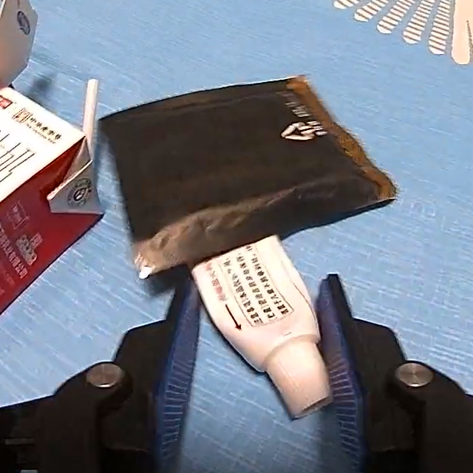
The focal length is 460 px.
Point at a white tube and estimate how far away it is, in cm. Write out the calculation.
Location: (266, 310)
Opposite edges: (234, 349), (314, 309)
Size in pixels = sqrt((314 - 234)^2 + (349 - 309)^2) = 89 px
Actual size: about 2.4 cm
Distance = focal length * actual size / size in pixels = 460 * 2.4 / 89 = 12.4 cm
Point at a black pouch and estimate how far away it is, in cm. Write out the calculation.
Location: (244, 162)
Opposite edges: (121, 199), (347, 130)
Size in pixels = sqrt((347 - 121)^2 + (199 - 130)^2) = 236 px
Actual size: about 8.4 cm
Distance = focal length * actual size / size in pixels = 460 * 8.4 / 236 = 16.4 cm
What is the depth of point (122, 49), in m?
0.20
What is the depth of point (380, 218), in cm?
14.7
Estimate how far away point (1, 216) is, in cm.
10.8
